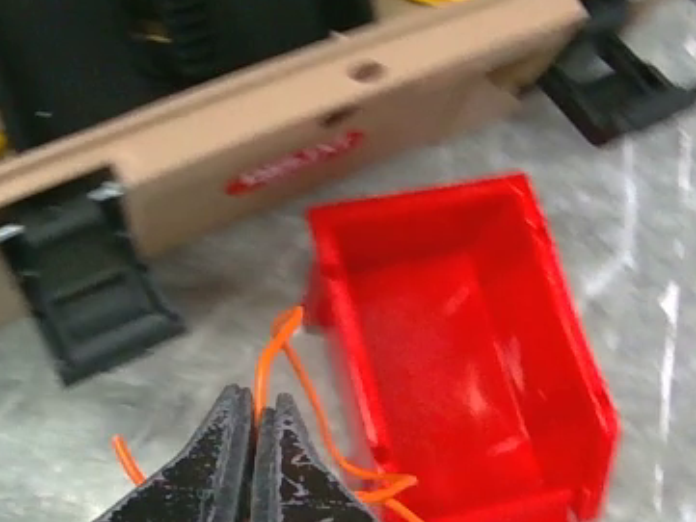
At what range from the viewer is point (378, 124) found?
0.428 metres

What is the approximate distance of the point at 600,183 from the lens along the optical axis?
0.543 meters

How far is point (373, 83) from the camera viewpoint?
1.071 feet

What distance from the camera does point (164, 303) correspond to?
0.307 metres

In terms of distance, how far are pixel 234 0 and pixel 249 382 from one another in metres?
0.209

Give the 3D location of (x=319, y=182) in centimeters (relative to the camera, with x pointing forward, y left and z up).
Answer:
(48.2, 1.7, 4.5)

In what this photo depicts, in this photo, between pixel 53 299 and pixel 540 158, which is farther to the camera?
pixel 540 158

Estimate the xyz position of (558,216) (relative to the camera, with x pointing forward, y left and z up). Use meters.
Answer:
(0.527, -0.129, 0.027)

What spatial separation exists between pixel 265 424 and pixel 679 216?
1.581 feet

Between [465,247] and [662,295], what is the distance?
0.130 m

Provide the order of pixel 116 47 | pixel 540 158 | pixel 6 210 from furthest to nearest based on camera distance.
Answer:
pixel 540 158 → pixel 116 47 → pixel 6 210

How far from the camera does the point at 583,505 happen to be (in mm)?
418

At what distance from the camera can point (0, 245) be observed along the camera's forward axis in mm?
299

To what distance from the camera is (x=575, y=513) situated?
16.59 inches

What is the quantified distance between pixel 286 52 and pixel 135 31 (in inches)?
3.39

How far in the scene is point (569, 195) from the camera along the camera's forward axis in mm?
535

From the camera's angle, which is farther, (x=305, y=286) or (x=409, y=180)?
(x=409, y=180)
